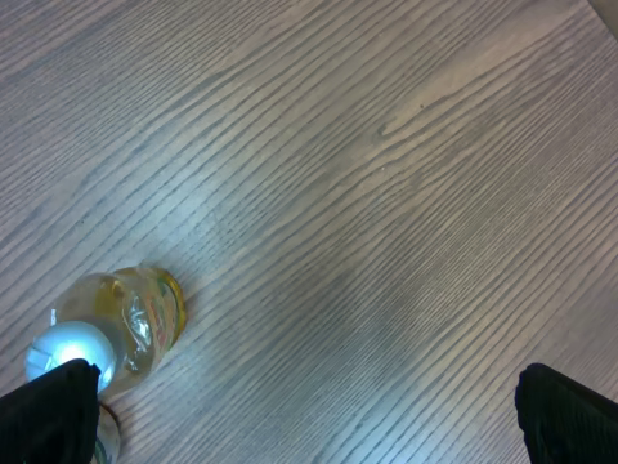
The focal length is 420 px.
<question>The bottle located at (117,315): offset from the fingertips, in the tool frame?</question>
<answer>Left by 91 mm, down by 42 mm and forward by 83 mm</answer>
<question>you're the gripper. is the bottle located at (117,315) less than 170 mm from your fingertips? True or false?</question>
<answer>True</answer>
